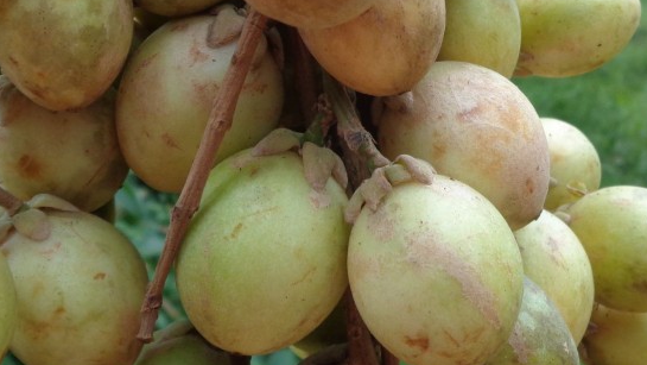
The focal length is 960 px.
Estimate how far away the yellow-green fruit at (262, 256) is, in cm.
15.7
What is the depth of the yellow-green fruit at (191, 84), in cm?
16.8
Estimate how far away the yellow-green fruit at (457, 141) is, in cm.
17.0
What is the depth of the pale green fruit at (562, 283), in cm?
19.3
